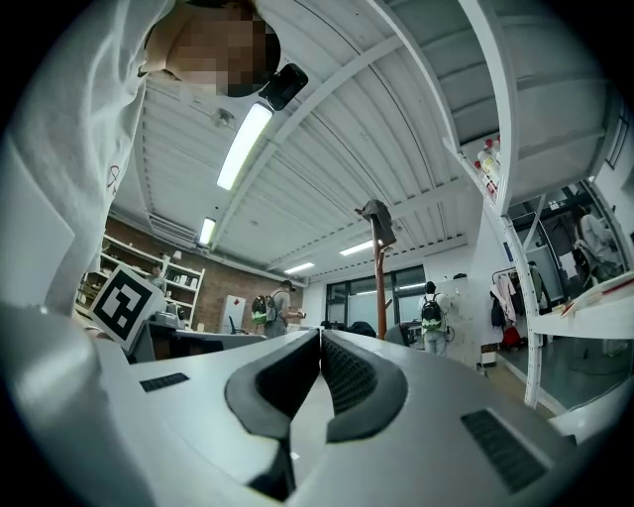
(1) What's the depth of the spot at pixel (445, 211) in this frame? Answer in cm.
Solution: 222.2 cm.
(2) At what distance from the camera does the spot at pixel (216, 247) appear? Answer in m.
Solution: 4.068 m.
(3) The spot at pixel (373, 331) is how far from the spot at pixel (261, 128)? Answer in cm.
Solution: 362.3 cm.
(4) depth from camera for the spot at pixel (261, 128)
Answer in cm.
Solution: 107.9 cm.
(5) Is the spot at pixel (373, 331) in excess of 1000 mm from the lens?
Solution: Yes.
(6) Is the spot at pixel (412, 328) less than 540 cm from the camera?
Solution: Yes.
